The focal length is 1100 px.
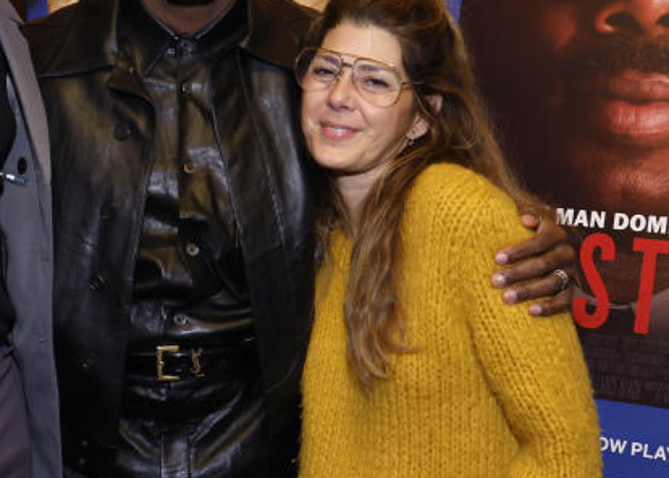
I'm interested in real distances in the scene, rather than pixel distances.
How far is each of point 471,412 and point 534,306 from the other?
19cm

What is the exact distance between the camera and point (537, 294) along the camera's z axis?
1.67 metres

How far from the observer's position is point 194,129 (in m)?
2.08

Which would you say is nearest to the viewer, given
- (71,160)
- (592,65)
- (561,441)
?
(561,441)

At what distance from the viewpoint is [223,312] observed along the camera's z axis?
6.67 ft

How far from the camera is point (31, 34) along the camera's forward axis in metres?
2.15

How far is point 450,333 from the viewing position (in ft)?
5.58

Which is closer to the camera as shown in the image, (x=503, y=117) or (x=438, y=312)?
(x=438, y=312)

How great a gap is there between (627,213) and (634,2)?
45 cm

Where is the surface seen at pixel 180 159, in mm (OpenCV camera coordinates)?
(-293, -152, 2058)

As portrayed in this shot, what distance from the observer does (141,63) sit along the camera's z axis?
2108 millimetres

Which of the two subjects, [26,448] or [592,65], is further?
[592,65]

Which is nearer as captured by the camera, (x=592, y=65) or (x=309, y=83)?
(x=309, y=83)

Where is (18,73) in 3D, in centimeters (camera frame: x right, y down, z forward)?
(-53, -28, 181)

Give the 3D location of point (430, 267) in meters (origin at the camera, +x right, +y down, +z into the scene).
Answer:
(0.14, 0.04, 1.71)

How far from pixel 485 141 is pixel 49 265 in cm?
77

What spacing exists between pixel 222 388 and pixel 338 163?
0.50 metres

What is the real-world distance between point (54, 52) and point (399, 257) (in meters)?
0.82

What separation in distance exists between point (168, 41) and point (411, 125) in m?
0.56

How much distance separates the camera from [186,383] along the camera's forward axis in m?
2.01

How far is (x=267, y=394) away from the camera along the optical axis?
2.04 m

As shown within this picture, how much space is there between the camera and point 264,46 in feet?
7.01

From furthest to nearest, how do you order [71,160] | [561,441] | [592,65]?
1. [592,65]
2. [71,160]
3. [561,441]
